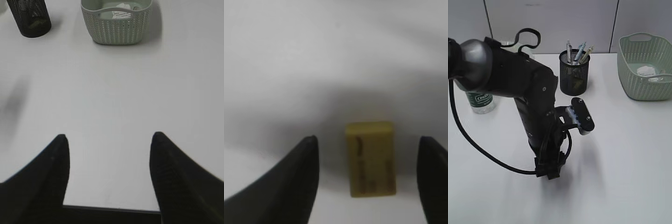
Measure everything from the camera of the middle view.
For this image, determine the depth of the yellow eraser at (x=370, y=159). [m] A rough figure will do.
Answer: around 0.12 m
